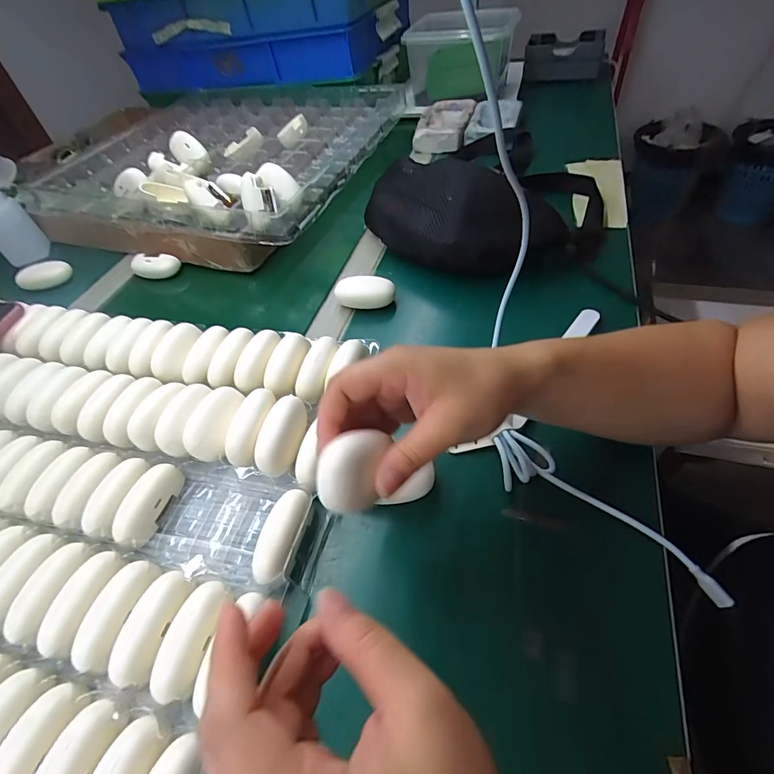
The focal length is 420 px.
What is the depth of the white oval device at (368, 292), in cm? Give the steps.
Opposite edges: (333, 292), (395, 292)
Real size ≈ 7.2 cm
Size in pixels = 395 − 333 = 62 px
Depth = focal length × real size / size in pixels = 420 × 7.2 / 62 = 48.8 cm
